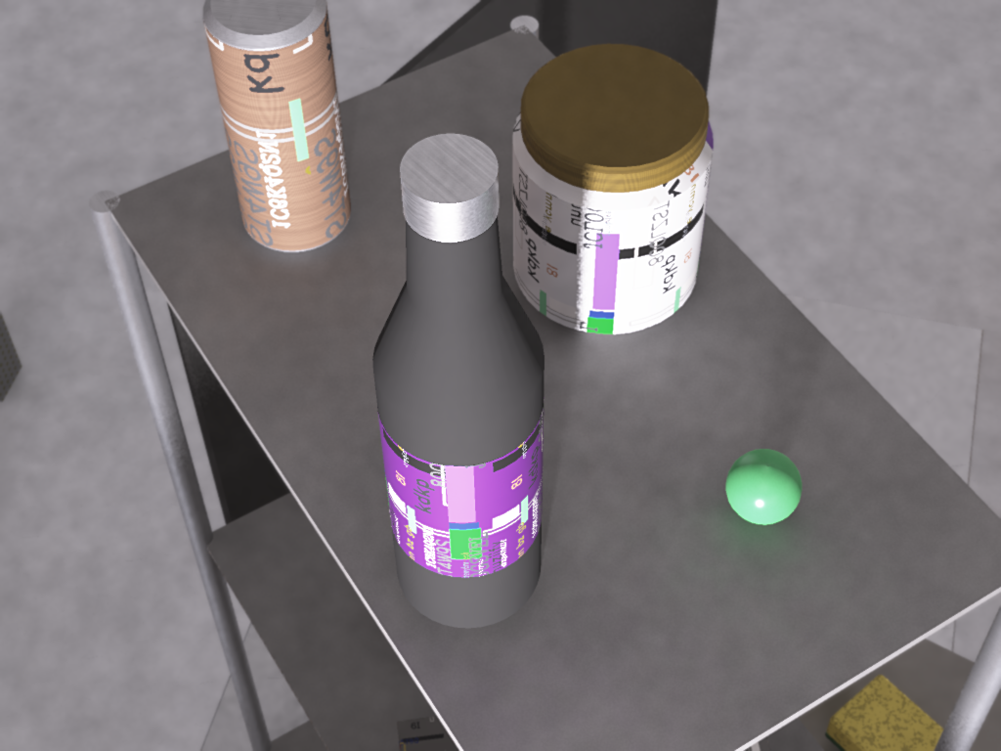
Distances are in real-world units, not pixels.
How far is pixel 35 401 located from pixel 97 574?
12.56 inches

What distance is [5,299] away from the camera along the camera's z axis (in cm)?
248.5

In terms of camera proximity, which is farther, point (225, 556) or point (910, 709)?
point (910, 709)

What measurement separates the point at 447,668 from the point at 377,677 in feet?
1.157

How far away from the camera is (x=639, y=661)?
25.69 inches

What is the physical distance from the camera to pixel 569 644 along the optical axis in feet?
2.157

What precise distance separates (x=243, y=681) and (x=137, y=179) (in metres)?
1.588

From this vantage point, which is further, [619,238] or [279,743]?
[279,743]

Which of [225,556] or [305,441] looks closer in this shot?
[305,441]

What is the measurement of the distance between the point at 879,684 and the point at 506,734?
74.1 centimetres

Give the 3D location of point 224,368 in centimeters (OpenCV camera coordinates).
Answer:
(-12.6, -0.3, 74.6)

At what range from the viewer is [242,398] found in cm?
73.5

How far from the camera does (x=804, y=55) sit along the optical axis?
2.804m

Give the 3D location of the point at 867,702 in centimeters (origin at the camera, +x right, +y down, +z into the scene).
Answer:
(29.0, 25.8, 129.3)

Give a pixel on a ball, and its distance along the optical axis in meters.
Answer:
(763,486), 0.669 meters

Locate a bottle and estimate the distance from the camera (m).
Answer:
(460, 398), 0.547 m

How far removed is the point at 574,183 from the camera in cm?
68.2

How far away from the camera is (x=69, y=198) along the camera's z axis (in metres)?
2.614

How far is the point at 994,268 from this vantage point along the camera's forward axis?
8.209 feet
